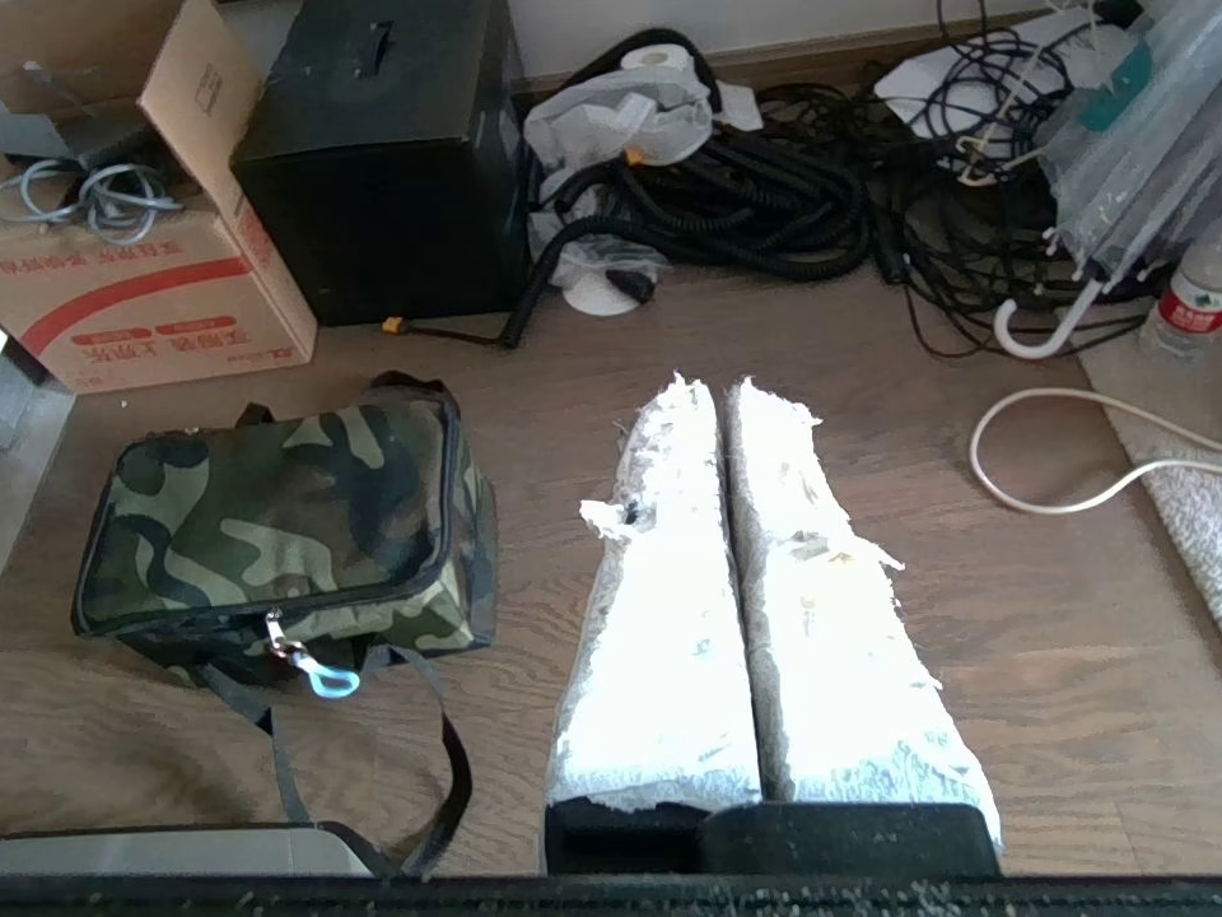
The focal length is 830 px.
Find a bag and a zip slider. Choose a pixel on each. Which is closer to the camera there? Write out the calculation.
Bag: pixel (290, 555), depth ~ 67.6 cm
Zip slider: pixel (335, 683), depth ~ 75.5 cm
Comparison: 67.6 < 75.5
Closer: bag
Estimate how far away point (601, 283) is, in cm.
106.3
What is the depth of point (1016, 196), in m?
1.015
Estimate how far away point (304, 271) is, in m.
0.992
